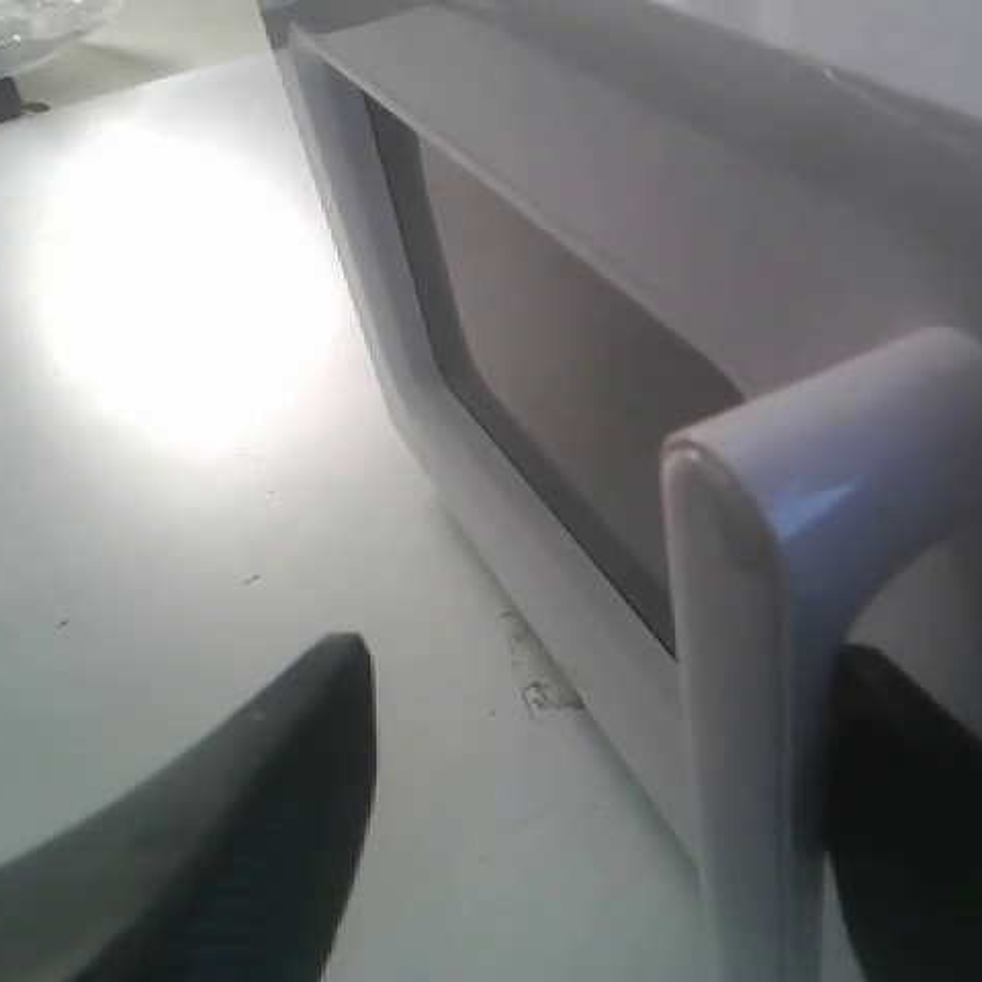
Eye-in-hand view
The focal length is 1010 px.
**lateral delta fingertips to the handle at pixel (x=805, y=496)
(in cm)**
Right 1.7 centimetres

